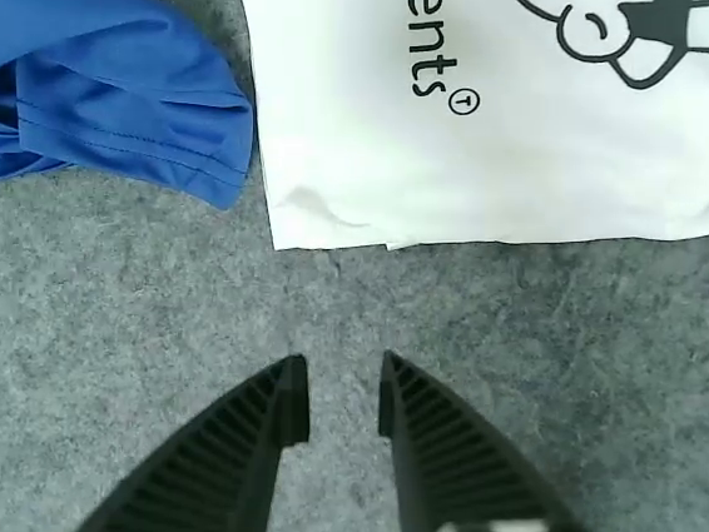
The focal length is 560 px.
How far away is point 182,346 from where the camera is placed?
0.846 feet

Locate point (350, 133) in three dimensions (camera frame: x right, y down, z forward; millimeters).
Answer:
(-2, -57, 242)

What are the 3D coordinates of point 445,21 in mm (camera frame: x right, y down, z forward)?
(37, -99, 235)

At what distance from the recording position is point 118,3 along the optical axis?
7.79 inches

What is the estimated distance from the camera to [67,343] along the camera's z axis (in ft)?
0.856

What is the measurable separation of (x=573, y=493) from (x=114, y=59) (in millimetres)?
266

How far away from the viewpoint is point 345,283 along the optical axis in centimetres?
25.0

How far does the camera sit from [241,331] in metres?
0.256

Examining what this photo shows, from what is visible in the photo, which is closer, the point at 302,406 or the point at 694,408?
the point at 302,406

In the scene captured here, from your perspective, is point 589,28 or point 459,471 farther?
point 589,28

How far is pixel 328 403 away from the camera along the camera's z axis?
0.844ft

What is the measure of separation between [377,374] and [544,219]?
0.099 meters

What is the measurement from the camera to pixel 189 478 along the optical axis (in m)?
0.090

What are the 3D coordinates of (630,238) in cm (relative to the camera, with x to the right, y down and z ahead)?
(11.6, -1.1, 24.2)

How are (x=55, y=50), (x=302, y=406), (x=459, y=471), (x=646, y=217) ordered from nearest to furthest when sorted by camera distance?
(x=459, y=471)
(x=302, y=406)
(x=55, y=50)
(x=646, y=217)

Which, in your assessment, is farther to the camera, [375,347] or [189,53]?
[375,347]

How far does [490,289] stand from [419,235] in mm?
39

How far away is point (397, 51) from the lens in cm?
23.7

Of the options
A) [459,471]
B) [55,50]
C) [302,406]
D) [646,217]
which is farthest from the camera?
[646,217]

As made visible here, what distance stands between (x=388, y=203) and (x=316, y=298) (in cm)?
5.3

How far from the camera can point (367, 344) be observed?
9.96 inches

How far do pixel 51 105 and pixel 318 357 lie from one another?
0.493 feet

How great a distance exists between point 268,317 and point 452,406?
154mm
